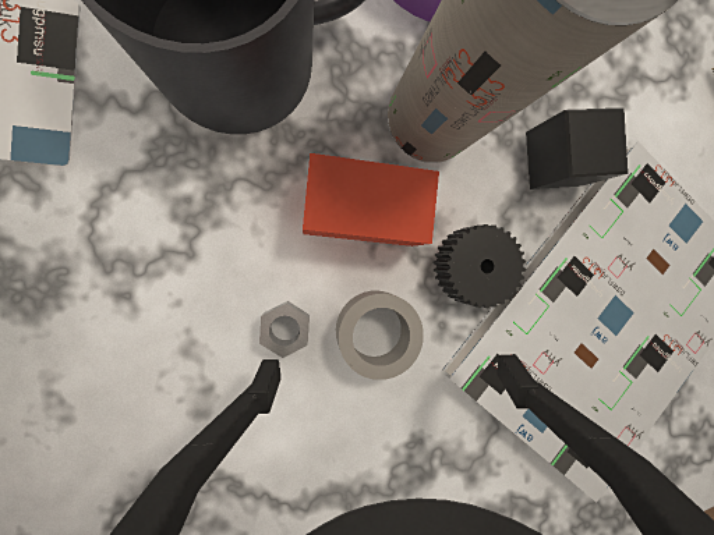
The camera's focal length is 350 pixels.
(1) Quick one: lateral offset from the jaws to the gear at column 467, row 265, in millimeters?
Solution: Estimate: 46 mm right.
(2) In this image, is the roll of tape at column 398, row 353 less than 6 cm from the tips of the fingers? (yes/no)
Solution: Yes.
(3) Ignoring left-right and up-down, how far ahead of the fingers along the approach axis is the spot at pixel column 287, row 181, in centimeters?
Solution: About 6.1 cm, forward only.
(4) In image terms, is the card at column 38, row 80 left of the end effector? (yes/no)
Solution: Yes.
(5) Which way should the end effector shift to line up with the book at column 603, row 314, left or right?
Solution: Right, I think.
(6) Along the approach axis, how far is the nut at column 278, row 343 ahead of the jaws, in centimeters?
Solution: Still 2.2 cm.
